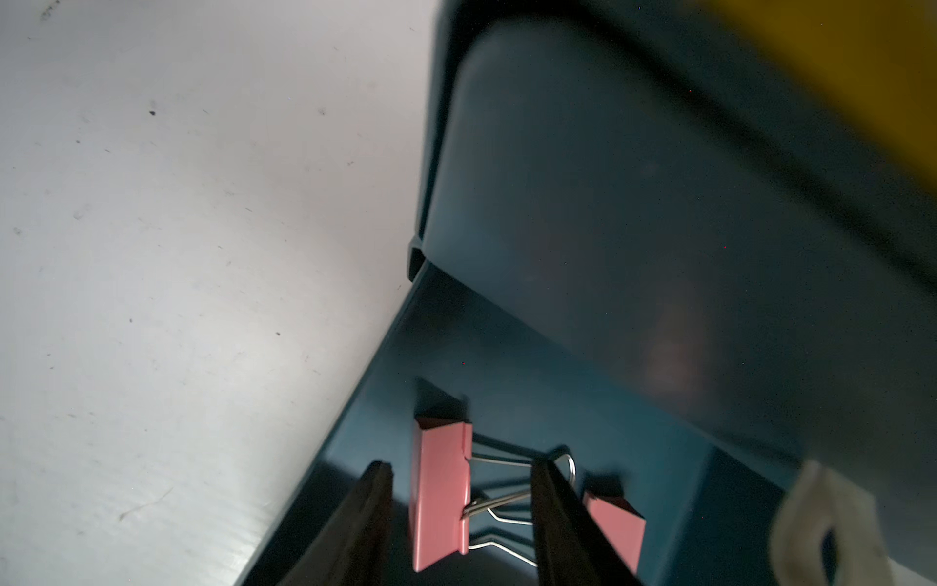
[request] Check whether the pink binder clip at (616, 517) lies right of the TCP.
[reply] yes
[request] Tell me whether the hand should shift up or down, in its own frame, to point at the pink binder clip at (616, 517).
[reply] down
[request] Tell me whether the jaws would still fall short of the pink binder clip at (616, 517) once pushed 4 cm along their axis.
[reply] no
